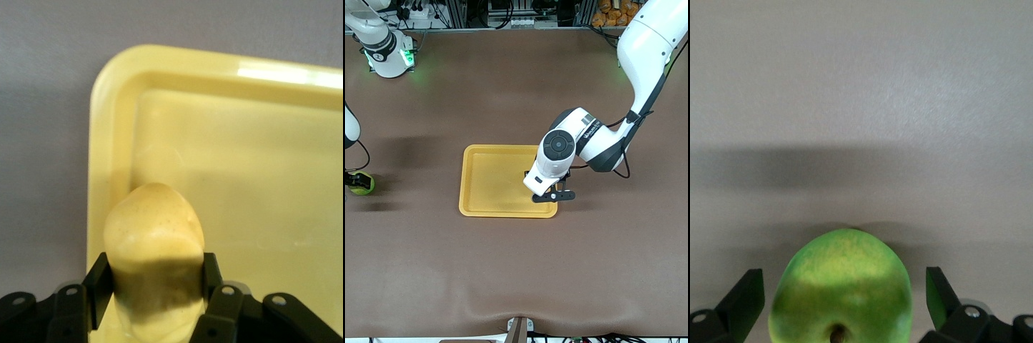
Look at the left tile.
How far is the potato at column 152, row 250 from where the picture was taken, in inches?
The depth is 5 inches.
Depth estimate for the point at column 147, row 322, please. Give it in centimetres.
Estimated at 14 centimetres.
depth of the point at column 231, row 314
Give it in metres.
Depth: 0.10 metres.
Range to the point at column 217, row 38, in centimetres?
Around 18 centimetres.
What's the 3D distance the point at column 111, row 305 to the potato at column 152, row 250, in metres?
That's roughly 0.12 metres.
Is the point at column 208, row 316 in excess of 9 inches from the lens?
No
